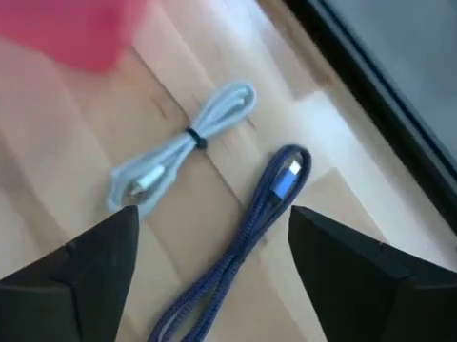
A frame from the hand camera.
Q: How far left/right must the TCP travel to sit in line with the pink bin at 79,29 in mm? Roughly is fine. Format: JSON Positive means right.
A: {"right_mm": -85}
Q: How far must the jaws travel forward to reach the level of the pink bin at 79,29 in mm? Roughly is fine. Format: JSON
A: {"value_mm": 128}
